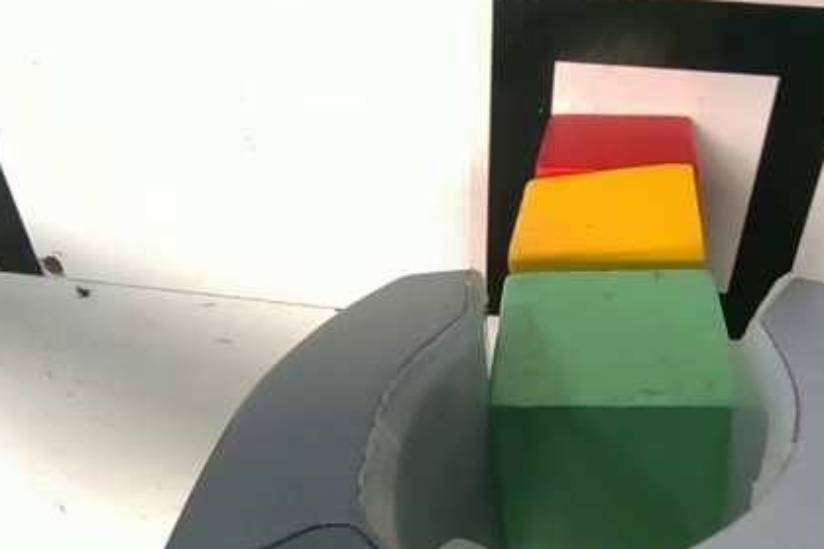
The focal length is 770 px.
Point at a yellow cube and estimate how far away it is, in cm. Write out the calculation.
Pixel: (630, 219)
Opposite edges: (518, 221), (701, 216)
Size in pixels = sqrt((701 - 518)^2 + (221 - 216)^2) = 183 px
Actual size ≈ 4.0 cm
Depth = focal length * actual size / size in pixels = 770 * 4.0 / 183 = 16.8 cm
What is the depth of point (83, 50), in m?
0.23
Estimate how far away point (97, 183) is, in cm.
26.1
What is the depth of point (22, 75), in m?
0.24
